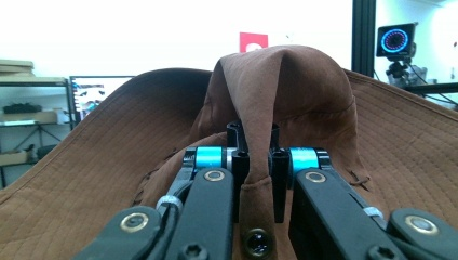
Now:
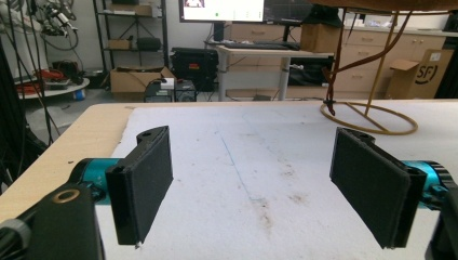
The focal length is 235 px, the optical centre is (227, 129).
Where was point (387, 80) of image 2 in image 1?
hidden
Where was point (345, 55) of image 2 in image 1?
hidden
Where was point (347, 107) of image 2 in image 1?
out of view
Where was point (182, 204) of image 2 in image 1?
out of view
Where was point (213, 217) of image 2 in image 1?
out of view
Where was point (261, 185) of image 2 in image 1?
out of view
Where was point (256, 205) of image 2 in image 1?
out of view
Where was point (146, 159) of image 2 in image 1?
on the gripper
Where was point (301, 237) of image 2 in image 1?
out of view
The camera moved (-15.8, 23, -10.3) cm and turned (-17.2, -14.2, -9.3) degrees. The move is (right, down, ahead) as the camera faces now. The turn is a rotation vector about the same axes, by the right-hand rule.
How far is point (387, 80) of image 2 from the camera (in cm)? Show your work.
Match in image 1: hidden, so can't triangulate
Estimated depth ≈ 285.9 cm
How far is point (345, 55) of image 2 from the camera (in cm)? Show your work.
Match in image 1: hidden, so can't triangulate
Estimated depth ≈ 259.6 cm
